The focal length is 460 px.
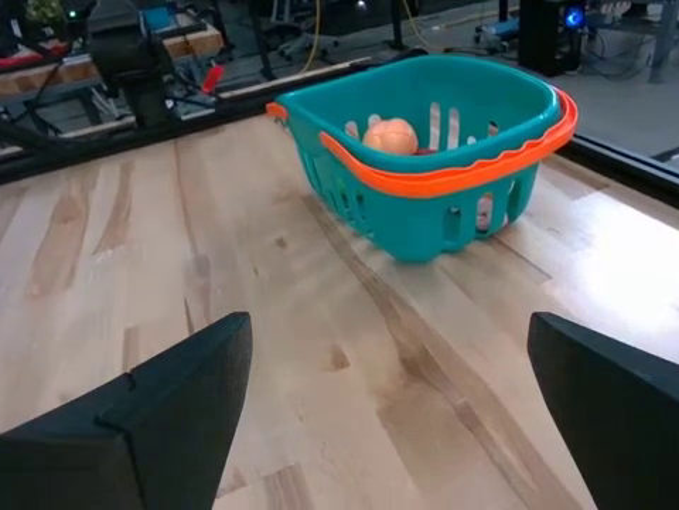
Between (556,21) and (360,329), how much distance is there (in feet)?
11.608

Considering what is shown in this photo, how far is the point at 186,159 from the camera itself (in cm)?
60.0

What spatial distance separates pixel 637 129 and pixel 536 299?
8.586ft

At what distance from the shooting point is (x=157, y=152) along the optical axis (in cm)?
64.0

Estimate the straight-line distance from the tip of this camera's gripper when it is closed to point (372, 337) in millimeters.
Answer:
176

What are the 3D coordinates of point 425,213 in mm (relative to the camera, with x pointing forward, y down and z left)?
(281, -26, -53)

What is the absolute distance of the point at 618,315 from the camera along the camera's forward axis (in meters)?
0.262

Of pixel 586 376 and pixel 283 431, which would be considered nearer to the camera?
pixel 586 376

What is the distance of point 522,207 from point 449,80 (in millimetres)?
138

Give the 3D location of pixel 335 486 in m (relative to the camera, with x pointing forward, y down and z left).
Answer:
(0.209, 0.105, 0.001)

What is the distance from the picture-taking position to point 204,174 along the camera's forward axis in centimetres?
54.3

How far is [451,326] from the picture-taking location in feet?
0.910

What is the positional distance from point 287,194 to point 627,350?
40.1 cm

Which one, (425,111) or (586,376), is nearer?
(586,376)

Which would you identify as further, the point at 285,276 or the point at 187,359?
the point at 285,276

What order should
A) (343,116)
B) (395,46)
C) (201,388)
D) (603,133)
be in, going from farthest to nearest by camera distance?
(395,46)
(603,133)
(343,116)
(201,388)

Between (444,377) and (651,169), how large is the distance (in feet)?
0.863

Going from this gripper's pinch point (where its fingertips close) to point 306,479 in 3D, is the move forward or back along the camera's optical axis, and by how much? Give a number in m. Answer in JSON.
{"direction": "forward", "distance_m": 0.105}

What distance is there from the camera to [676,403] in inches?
2.59

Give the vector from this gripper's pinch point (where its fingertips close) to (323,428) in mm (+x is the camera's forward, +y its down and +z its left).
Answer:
(127, 70, 23)

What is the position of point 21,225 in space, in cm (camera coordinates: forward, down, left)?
(51.0, -3.1, 34.3)

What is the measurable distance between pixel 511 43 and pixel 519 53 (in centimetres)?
48.6

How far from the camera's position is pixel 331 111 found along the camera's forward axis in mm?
419

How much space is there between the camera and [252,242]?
39.9cm

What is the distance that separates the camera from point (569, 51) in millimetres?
3192

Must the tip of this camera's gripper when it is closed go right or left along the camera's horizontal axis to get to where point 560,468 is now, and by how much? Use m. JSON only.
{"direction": "right", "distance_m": 0.081}

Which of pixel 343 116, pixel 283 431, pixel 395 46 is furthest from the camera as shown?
pixel 395 46
